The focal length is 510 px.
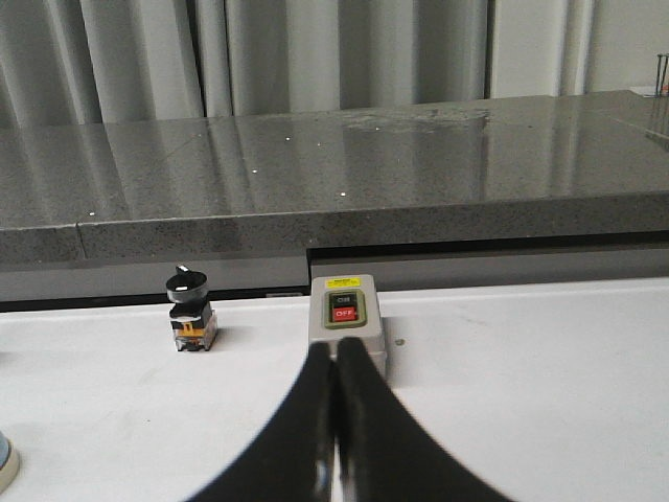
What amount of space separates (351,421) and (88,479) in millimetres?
331

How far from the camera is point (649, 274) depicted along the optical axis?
20.79 inches

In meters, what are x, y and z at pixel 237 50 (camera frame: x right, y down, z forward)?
(-0.190, -0.383, 1.055)

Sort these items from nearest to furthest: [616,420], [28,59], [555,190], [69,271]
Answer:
[616,420] → [555,190] → [69,271] → [28,59]

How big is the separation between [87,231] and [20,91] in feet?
2.604

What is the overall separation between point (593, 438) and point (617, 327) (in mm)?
148

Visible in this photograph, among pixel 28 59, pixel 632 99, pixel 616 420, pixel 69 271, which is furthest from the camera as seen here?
pixel 28 59

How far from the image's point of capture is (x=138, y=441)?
1.204 feet

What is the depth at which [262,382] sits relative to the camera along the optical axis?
0.418 meters

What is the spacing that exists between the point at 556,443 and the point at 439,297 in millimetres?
199

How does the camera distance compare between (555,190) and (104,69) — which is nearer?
(555,190)

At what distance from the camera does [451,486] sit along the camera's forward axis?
0.062m

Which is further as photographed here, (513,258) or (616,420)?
(513,258)

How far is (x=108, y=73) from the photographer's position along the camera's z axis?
1.081m

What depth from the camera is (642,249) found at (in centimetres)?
51.6

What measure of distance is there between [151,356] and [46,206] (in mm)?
235

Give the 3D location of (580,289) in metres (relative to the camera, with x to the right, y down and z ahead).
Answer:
(0.250, 0.050, 0.519)

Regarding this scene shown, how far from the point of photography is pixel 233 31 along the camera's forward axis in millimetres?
1039

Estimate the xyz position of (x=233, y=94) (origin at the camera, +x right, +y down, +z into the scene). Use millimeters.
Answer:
(-207, -306, 1095)

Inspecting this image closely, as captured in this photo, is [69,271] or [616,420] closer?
[616,420]

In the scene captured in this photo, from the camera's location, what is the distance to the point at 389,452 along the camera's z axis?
0.232 ft

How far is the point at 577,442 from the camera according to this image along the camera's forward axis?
0.339 metres

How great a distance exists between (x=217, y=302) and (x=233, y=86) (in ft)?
2.214
